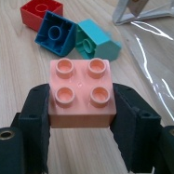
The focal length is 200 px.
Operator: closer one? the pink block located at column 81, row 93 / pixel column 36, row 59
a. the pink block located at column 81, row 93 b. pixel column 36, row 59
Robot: a
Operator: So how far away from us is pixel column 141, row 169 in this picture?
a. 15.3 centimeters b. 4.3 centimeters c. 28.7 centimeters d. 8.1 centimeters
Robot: d
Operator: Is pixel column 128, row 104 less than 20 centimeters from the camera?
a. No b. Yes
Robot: b
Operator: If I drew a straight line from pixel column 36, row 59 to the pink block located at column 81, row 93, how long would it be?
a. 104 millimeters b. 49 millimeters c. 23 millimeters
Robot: a
